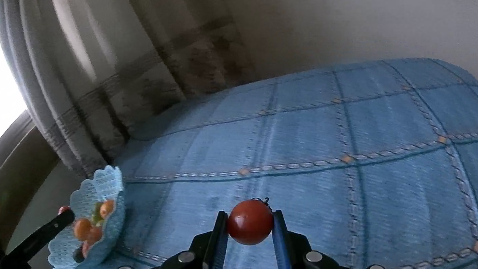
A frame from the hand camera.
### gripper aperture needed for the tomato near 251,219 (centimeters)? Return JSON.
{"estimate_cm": 2.5}

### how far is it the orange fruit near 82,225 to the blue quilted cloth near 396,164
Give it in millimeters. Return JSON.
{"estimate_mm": 473}

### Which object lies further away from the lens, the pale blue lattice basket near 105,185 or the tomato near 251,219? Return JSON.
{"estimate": "pale blue lattice basket"}

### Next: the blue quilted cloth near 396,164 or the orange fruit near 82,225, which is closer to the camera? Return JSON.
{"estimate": "blue quilted cloth"}

